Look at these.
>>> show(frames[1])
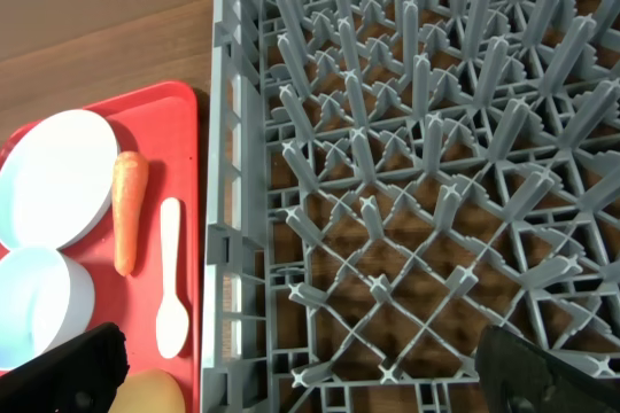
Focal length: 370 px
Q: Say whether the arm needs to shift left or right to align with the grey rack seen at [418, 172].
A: right
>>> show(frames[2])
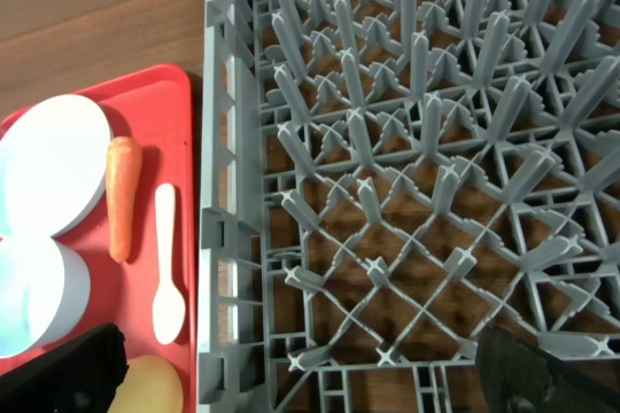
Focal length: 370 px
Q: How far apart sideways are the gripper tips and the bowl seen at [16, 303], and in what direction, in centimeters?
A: left 30.1
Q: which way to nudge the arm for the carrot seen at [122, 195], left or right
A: left
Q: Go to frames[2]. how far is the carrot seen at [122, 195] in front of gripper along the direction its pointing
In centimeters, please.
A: 27.6
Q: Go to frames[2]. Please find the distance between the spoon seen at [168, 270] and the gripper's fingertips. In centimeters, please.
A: 28.8
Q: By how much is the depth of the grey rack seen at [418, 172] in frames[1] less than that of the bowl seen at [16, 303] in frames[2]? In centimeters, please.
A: 6.4
